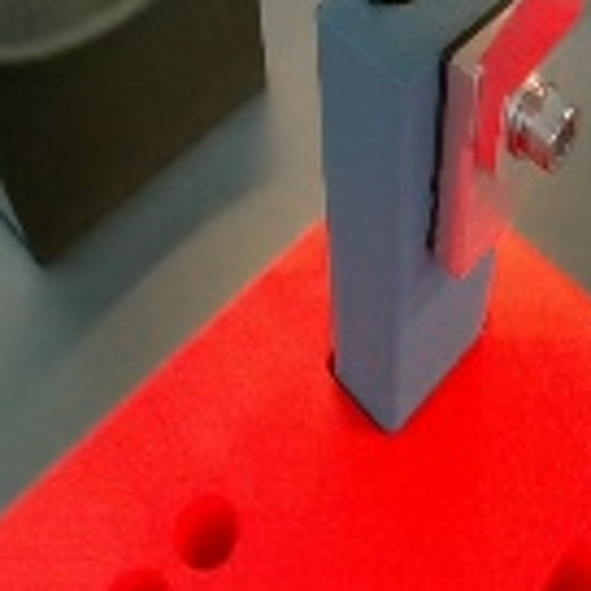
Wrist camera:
1. Measure how far the point at (x=588, y=497) and the arch located at (x=36, y=54) are from each other. Report lengths in meters. Tell me briefly.
Looks like 0.205 m.
2. Between the arch located at (x=36, y=54) and the point at (x=202, y=15), how much farther out is the latter? Report lengths in meters. Tell me briefly.
Roughly 0.039 m farther from the camera.
3. How far is the red board located at (x=106, y=467) from where the picture was taken? Report lengths in meters. Tell me briefly.
Close to 0.177 m.
4. Who's closer to the camera, the point at (x=484, y=332) or the point at (x=588, y=497)? Tell me briefly.
The point at (x=588, y=497), I think.
5. Roughly how far is the red board located at (x=106, y=467) from the point at (x=202, y=15) in the actual scene? Report lengths in meters. Answer in a sentence.
It's about 0.158 m.
6. What's the camera's distance to the point at (x=10, y=449)? Report lengths in meters. Tell me briefly.
Depth: 0.242 m.
7. Find the distance between the point at (x=401, y=136) and the camera. Report lengths in meters. Tell me briefly.
0.120 m.
8. Estimate the camera's range to the point at (x=384, y=401). Report lengths in meters. Answer in a sentence.
It's roughly 0.169 m from the lens.
